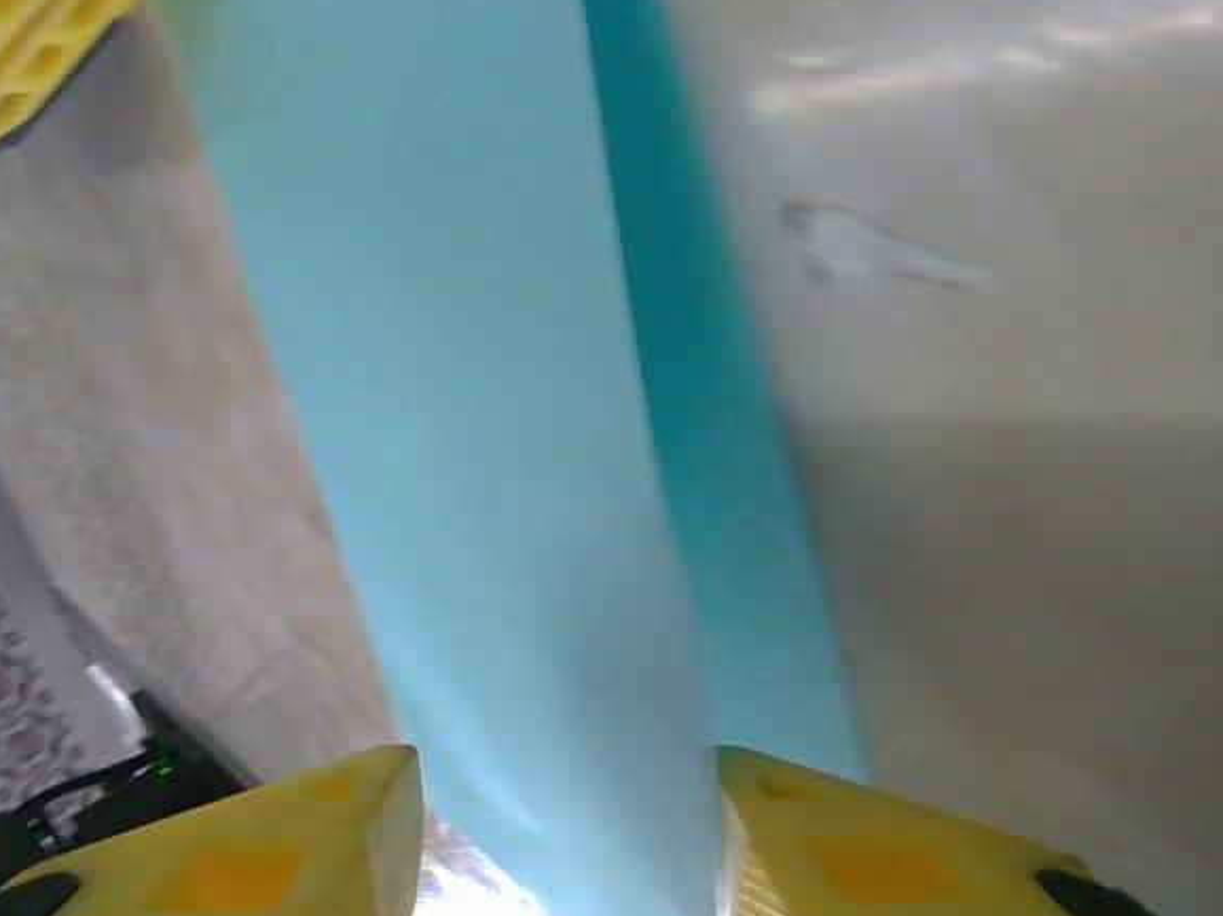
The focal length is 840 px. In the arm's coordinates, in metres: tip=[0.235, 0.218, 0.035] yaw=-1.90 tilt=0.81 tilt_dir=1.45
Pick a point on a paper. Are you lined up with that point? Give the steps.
Paper: at (470, 379)
Going straight down, the gripper lands at: (701, 664)
Offset right in the image: about -0.044 m
Offset up in the image: about 0.026 m
Image right, in the arm's axes = (cos(yaw), sin(yaw)) = (cos(-1.90), sin(-1.90)) = (-0.323, -0.946)
Image up, in the arm's axes = (-sin(yaw), cos(yaw)) = (0.946, -0.323)
Move = offset right * image right + offset up * image up = -0.044 * (-0.323, -0.946) + 0.026 * (0.946, -0.323) = (0.039, 0.033) m
Target = tip + move = (0.235, 0.218) + (0.039, 0.033) = (0.274, 0.251) m
Length of the move = sqrt(0.039^2 + 0.033^2) = 0.051 m
Lined up (within 0.02 m)? 0.051 >= 0.02, so no
